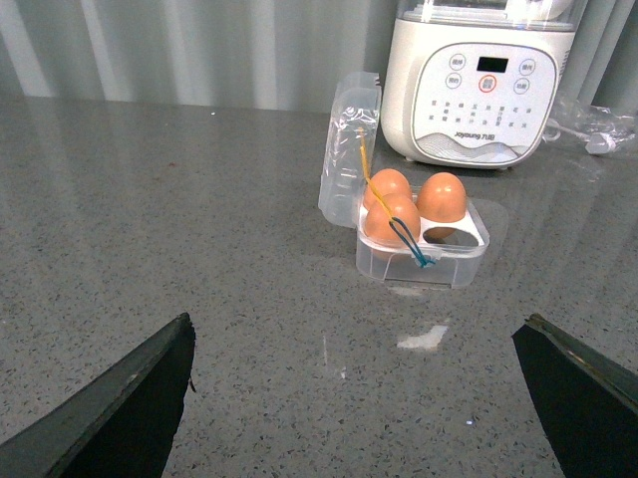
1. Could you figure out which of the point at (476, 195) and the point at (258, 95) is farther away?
The point at (258, 95).
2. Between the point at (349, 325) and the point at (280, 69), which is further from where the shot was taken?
The point at (280, 69).
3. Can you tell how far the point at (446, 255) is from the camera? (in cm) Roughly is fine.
Roughly 29 cm.
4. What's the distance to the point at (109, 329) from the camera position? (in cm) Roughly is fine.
Roughly 26 cm.
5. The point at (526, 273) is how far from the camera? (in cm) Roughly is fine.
Roughly 34 cm.
